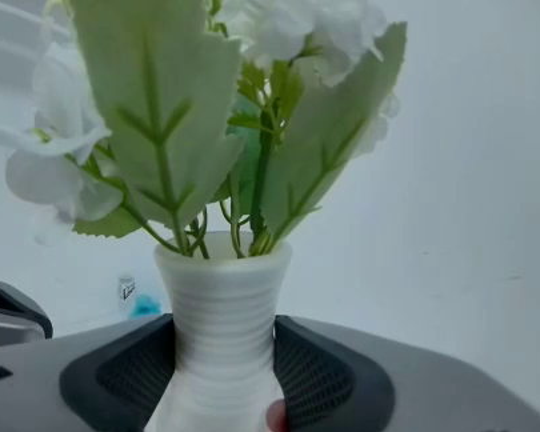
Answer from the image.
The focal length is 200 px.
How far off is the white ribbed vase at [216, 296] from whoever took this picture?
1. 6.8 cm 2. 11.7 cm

1.

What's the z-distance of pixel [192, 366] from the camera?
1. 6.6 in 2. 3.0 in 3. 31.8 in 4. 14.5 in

2.

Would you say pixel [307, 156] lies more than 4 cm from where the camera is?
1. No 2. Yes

2.

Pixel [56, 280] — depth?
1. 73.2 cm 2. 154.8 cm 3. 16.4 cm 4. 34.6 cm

4.

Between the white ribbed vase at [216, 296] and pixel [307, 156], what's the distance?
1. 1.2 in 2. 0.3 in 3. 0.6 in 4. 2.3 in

4.

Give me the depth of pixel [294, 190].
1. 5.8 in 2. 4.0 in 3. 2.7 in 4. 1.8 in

3.

